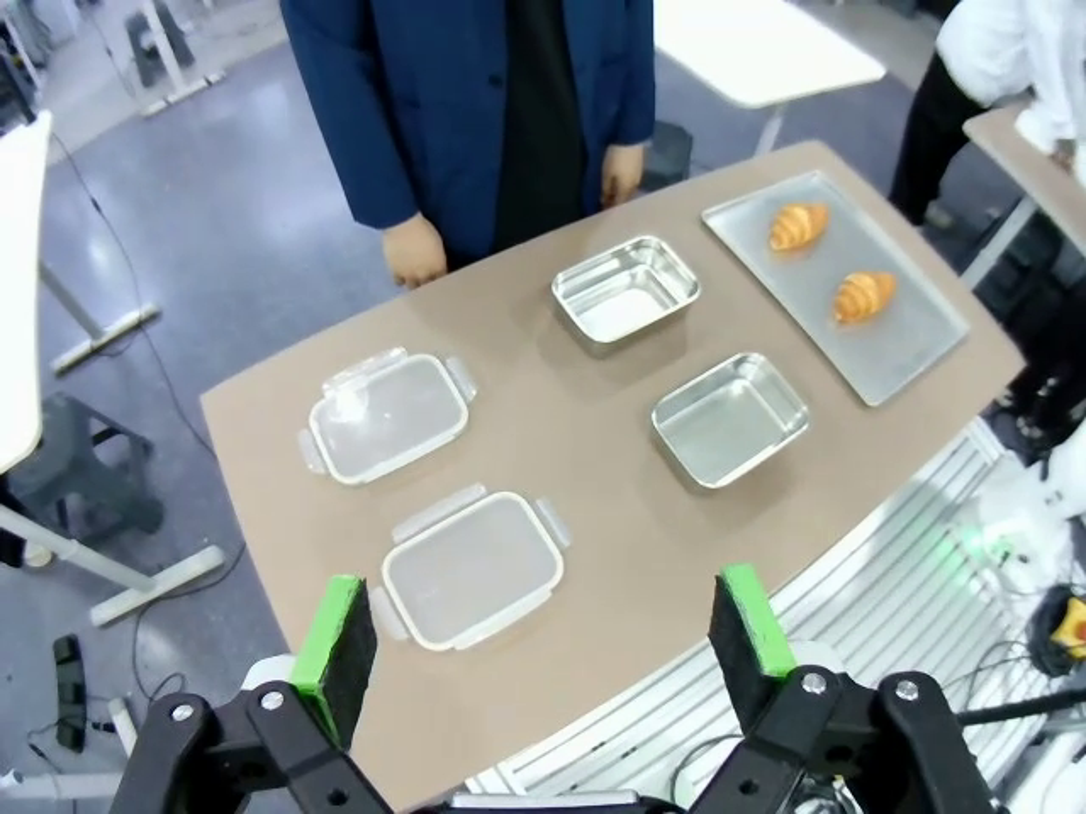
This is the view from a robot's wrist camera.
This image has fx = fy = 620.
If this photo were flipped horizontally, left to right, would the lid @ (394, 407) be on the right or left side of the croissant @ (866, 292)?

Right.

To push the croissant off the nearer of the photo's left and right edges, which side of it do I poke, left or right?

Left.

